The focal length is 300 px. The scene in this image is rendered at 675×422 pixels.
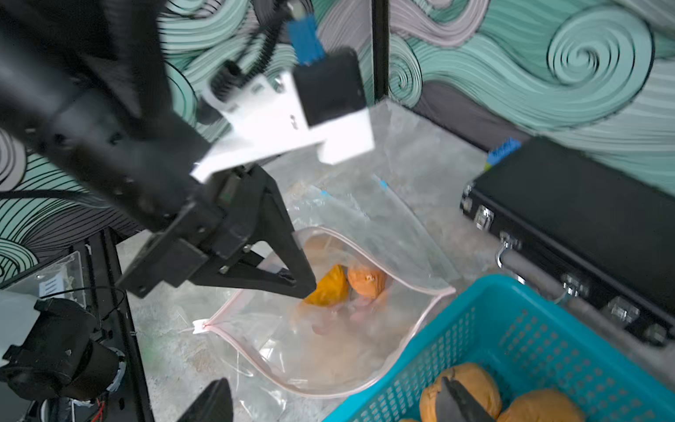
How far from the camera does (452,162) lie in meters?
0.631

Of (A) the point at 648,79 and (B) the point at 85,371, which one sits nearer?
(B) the point at 85,371

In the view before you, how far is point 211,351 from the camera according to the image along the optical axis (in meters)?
0.420

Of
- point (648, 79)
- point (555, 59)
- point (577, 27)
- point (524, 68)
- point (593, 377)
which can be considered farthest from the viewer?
point (524, 68)

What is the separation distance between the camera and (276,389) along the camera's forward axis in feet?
1.238

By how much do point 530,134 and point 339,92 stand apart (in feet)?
1.912

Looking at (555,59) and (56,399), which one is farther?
(555,59)

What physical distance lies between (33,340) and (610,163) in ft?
2.688

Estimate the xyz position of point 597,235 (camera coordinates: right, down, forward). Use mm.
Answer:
(356, 32, 405)

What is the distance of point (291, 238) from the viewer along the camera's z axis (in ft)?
0.602

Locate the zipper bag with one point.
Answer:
(318, 347)

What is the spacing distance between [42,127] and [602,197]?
0.615 metres

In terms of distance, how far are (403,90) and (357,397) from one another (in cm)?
73.1

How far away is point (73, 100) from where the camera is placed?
12.4 centimetres

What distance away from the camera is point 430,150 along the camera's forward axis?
665 millimetres

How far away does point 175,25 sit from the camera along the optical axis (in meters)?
0.528

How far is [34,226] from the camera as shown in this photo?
545 mm

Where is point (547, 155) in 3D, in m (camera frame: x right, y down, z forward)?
(0.363, -0.087, 0.520)
